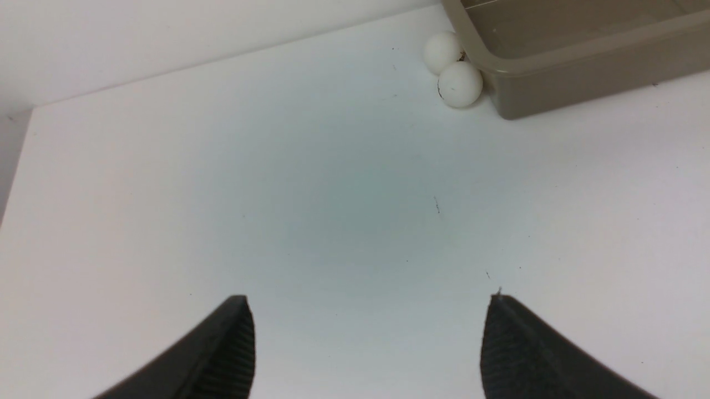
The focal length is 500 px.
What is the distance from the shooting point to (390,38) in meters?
0.532

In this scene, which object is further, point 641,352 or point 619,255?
point 619,255

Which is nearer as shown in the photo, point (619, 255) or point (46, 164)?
point (619, 255)

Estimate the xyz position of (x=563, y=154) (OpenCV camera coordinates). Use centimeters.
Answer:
(17.0, -4.2, 41.6)

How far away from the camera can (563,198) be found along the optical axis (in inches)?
15.45

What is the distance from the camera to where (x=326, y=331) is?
36.1 cm

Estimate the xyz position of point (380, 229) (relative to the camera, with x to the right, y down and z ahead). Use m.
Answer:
(0.018, 0.019, 0.402)

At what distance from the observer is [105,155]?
0.496m

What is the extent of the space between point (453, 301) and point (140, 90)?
1.330 feet

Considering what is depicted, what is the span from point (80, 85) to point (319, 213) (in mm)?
330

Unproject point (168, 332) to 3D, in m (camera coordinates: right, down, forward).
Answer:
(-0.142, 0.096, 0.379)

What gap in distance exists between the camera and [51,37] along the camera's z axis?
0.498 m

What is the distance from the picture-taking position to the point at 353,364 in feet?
1.132

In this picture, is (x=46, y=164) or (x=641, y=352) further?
(x=46, y=164)

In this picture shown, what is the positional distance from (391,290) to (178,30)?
1.164ft

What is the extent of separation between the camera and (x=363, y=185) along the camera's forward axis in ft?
1.408

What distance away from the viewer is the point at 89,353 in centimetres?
37.9

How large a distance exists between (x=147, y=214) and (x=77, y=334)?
113 millimetres

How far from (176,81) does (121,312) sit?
0.265m

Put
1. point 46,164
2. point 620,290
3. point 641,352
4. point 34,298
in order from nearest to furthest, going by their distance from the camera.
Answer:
1. point 641,352
2. point 620,290
3. point 34,298
4. point 46,164

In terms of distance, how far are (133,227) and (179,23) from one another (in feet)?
0.718

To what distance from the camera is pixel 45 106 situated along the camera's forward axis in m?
0.556

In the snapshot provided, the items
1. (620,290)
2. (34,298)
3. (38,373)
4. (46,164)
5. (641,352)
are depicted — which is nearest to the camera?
(641,352)
